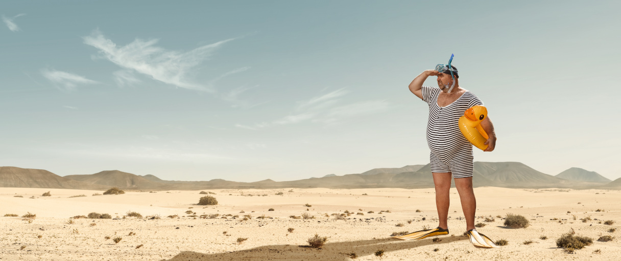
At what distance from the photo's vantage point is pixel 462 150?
6.68 metres

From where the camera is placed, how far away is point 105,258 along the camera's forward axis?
6590 millimetres

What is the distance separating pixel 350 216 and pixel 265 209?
8348mm

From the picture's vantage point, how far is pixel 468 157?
6.66 metres

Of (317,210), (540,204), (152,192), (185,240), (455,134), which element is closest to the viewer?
(455,134)

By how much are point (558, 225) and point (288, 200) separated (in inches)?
988

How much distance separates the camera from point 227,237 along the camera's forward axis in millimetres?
9109

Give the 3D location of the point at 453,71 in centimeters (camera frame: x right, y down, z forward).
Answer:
(260, -108, 686)

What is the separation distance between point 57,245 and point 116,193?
121 feet

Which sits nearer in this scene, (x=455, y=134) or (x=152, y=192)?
(x=455, y=134)

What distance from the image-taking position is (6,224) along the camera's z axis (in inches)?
441

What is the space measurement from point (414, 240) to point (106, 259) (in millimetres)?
5683

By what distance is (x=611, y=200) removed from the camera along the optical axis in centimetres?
3089

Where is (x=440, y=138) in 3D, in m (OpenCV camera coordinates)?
(2.36, 0.15, 6.81)

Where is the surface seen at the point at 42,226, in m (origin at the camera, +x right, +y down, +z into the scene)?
(-7.87, 2.81, 11.05)

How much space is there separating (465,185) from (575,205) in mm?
23293

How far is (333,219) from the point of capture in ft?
45.7

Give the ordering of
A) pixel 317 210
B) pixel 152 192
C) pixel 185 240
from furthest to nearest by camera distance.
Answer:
pixel 152 192 > pixel 317 210 > pixel 185 240

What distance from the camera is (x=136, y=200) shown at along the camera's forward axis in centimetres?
3117

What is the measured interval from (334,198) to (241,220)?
2550cm

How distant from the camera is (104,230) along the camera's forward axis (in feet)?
33.6

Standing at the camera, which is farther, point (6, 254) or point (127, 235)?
point (127, 235)

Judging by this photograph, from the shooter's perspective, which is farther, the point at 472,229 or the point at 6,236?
the point at 6,236
